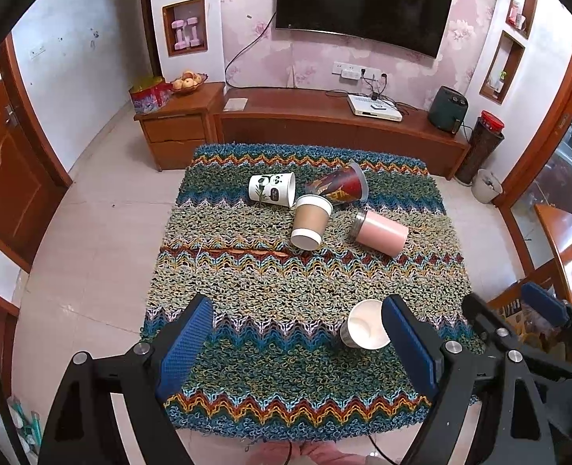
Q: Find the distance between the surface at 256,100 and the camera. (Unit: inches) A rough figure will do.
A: roughly 55 in
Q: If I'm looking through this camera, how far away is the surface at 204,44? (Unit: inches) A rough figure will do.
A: roughly 45 in
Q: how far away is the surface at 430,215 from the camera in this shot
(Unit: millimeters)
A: roughly 518 mm
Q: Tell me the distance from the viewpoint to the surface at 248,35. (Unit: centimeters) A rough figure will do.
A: roughly 117 cm
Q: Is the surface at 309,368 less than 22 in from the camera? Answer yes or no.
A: yes
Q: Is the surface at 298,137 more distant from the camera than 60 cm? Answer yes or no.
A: yes
